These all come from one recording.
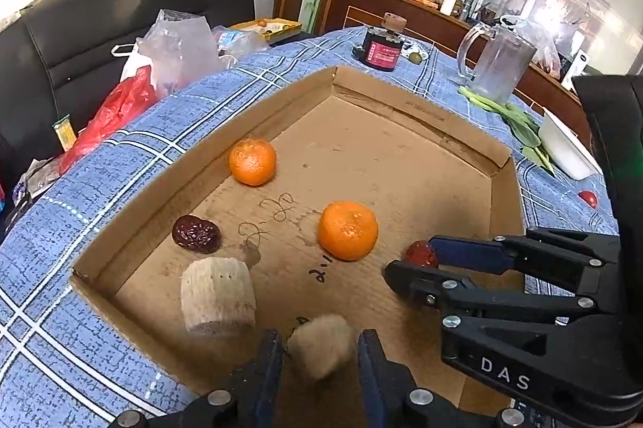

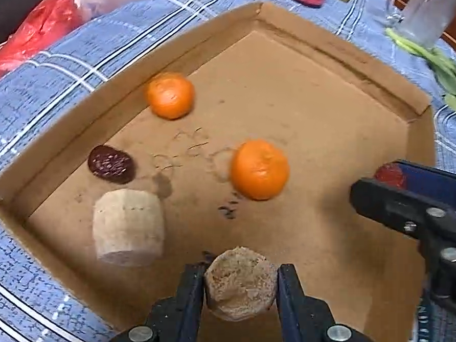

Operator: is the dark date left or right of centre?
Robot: left
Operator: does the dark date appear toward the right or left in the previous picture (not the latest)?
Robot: left
